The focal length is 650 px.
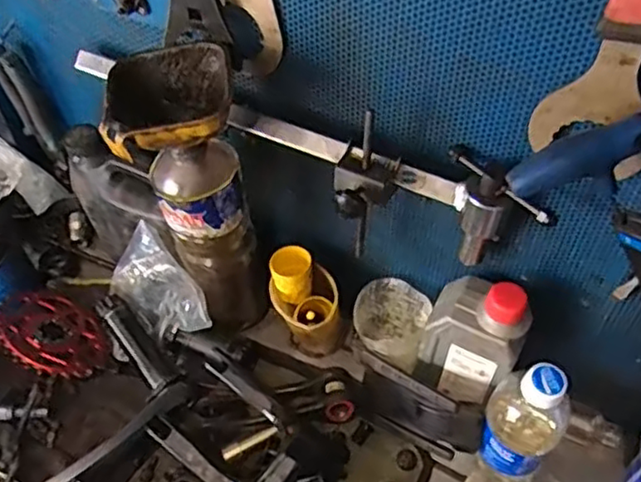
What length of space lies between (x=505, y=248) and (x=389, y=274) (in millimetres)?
127

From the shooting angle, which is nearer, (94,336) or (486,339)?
(486,339)

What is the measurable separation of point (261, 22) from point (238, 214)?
0.16 m

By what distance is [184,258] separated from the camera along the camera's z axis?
2.016 ft

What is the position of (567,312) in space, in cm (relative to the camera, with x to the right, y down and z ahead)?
(21.3, 6.1, 55.7)

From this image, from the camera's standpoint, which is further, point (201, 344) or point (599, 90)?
point (201, 344)

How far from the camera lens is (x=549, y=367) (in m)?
0.49

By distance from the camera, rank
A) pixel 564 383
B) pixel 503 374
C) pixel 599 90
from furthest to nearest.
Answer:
pixel 503 374 → pixel 564 383 → pixel 599 90

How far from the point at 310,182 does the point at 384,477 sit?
0.28 m

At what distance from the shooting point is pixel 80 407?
64.7 centimetres

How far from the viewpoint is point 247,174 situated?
62.7cm

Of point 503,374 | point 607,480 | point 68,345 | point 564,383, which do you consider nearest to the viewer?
point 564,383

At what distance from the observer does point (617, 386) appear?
599 millimetres

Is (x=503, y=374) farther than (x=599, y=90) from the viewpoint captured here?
Yes

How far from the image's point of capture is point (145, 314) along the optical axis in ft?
2.26

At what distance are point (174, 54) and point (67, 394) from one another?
1.186 feet

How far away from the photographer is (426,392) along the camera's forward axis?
1.878ft

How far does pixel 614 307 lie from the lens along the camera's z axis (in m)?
0.52

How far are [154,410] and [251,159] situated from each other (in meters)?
0.25

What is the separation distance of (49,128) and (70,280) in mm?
175

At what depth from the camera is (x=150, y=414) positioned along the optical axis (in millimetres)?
601

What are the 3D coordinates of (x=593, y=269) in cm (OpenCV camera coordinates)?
(21.4, 2.2, 50.6)

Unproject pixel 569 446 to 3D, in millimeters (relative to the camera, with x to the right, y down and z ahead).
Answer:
(238, 197, 618)
